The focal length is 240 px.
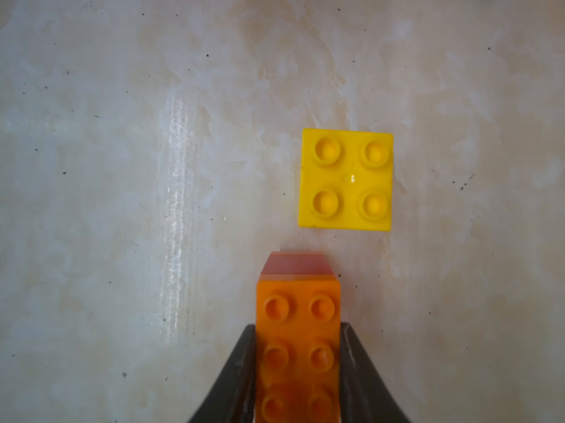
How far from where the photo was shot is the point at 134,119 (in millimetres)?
158

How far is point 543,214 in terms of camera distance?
5.96 inches

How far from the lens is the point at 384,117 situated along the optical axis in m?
0.15

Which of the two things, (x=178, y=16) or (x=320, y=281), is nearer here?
(x=320, y=281)

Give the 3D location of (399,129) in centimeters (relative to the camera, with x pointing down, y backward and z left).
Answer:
(-5.1, -15.4, -7.9)

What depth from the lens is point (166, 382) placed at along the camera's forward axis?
0.16 m

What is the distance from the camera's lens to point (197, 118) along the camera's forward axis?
15.7 cm

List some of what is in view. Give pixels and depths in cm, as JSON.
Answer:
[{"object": "taller yellow brick", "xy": [346, 178], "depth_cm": 8.3}, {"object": "orange brick", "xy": [299, 351], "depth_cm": 8.6}]

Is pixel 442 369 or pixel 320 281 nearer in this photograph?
pixel 320 281

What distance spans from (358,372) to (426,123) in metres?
0.15

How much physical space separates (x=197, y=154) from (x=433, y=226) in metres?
0.16

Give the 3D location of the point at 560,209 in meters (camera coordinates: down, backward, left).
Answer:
(-0.001, -0.151, -0.190)

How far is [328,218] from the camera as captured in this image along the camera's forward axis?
8.4cm

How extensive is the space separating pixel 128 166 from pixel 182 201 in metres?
0.04

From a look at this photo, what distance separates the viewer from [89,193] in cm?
15.8

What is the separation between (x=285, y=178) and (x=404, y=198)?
0.08 metres

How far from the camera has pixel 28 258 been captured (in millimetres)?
159
